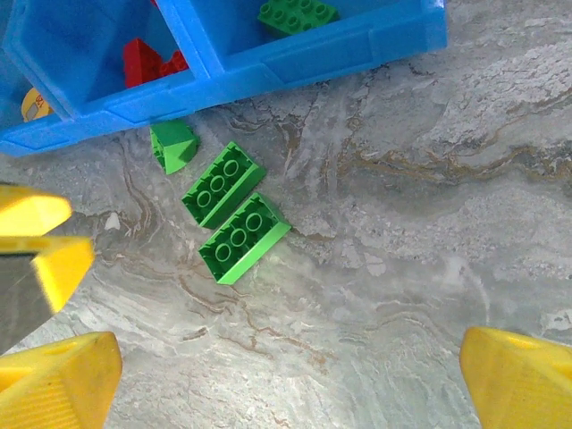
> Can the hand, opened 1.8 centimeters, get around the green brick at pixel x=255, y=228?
No.
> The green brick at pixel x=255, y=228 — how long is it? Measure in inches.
2.6 inches.
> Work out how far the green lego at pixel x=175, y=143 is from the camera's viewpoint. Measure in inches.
11.5 inches.
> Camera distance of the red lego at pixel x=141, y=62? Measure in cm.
32.3 centimeters.
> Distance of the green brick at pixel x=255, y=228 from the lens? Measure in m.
0.250 meters.
